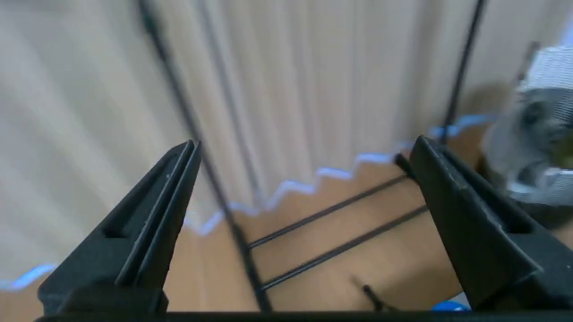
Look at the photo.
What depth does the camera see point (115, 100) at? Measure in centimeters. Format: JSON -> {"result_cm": 78.8}
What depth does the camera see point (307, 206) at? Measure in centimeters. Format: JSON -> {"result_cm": 115.3}
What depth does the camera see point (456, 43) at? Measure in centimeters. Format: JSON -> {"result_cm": 102.4}
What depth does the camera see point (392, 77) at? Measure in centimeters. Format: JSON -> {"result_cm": 101.5}
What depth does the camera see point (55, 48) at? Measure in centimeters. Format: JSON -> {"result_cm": 65.4}
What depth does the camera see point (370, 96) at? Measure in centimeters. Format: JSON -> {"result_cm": 106.3}
